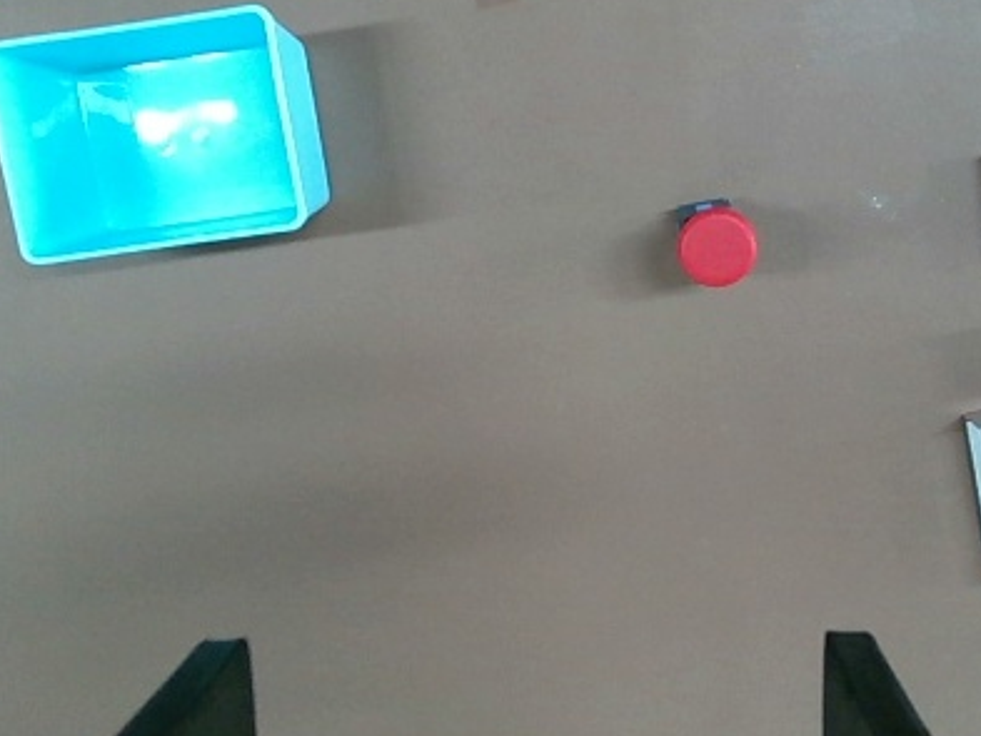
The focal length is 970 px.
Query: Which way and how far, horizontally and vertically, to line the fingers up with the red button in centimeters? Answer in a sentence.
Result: That's 6.6 centimetres right and 5.7 centimetres up.
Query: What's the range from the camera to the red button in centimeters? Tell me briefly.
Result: Somewhere near 46.9 centimetres.
